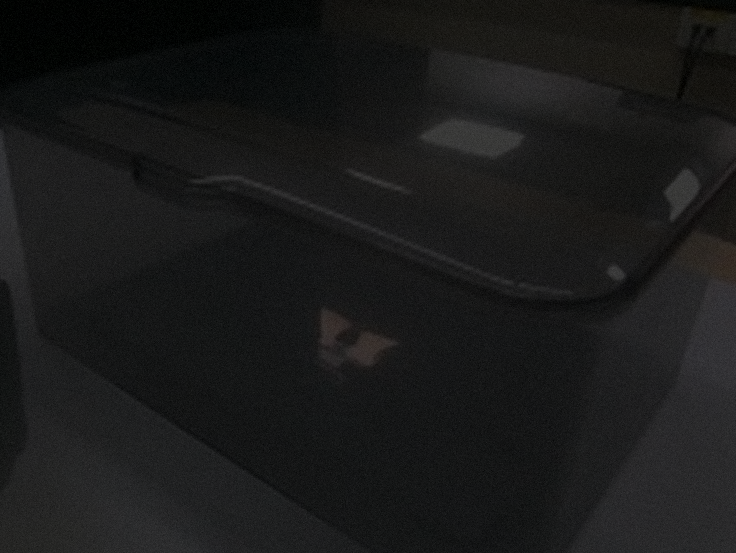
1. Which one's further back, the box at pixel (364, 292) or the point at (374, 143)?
point at (374, 143)
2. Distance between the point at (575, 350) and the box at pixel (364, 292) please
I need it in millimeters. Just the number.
51
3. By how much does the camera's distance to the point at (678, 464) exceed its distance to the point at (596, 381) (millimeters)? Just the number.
86
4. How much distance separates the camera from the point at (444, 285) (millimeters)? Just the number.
166
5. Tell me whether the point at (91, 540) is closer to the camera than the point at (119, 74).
yes
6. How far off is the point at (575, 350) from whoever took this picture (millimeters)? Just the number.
167
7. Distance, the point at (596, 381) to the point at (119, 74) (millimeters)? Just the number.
204
